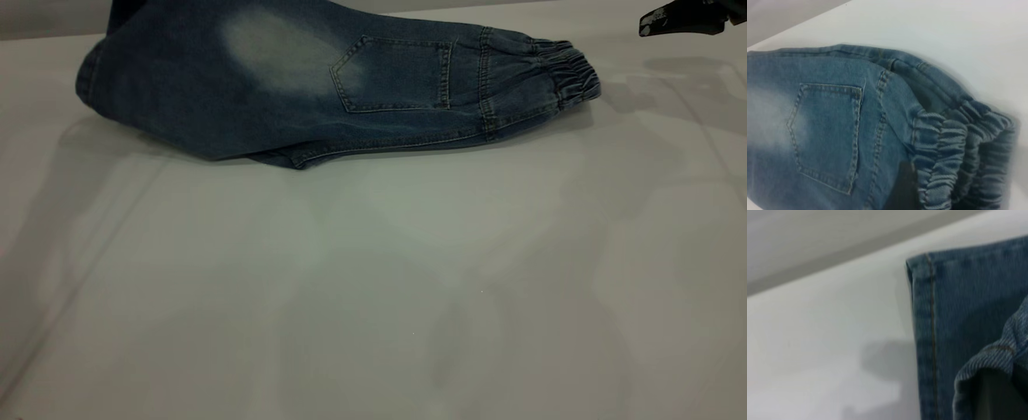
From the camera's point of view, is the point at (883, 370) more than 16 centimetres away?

Yes

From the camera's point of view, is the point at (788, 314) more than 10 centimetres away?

Yes

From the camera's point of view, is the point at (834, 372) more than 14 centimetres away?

Yes

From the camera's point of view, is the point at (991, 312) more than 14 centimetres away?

Yes

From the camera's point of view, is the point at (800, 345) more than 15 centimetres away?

Yes

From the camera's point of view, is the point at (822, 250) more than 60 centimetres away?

No

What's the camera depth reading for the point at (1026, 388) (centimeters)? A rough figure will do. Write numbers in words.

Ten centimetres

